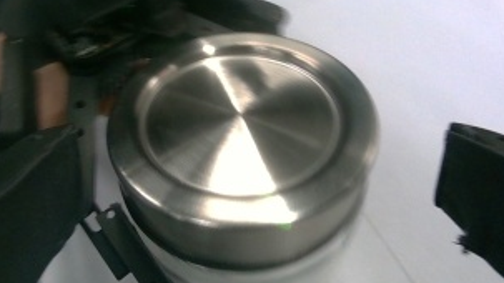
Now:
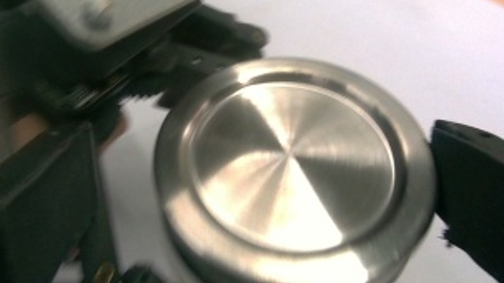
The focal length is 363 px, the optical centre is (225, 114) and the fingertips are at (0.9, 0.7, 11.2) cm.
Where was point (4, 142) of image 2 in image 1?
[23, 82]
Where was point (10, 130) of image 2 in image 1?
[33, 74]
